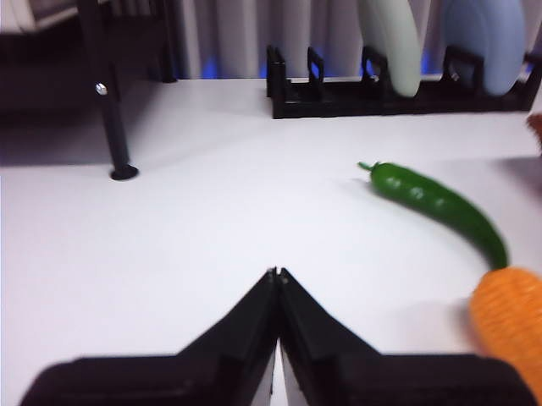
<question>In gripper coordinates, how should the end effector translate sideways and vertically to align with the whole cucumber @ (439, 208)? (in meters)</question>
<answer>0.140 meters to the right and 0.049 meters down</answer>
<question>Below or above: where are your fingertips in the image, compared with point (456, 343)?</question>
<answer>above</answer>
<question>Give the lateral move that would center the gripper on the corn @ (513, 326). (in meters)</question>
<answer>0.122 meters to the right</answer>
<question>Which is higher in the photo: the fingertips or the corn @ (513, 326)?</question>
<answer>the fingertips</answer>
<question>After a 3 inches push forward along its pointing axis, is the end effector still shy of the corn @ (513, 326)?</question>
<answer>no</answer>
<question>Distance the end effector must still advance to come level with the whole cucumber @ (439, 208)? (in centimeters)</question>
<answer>19.6 centimeters</answer>
